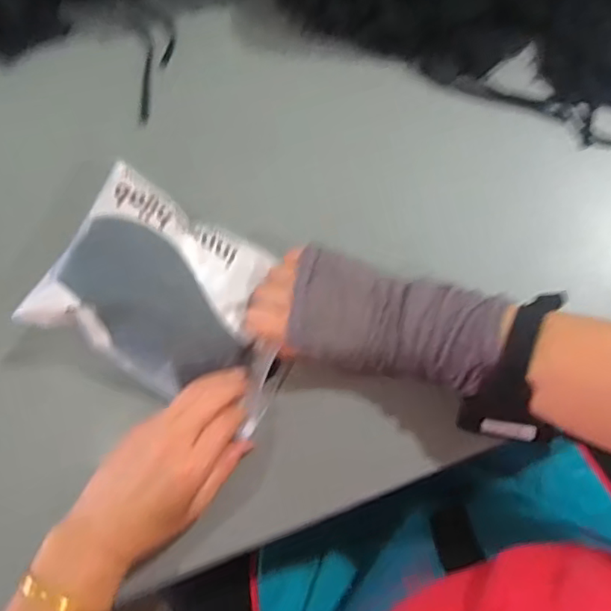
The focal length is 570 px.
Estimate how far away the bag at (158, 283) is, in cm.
47.6
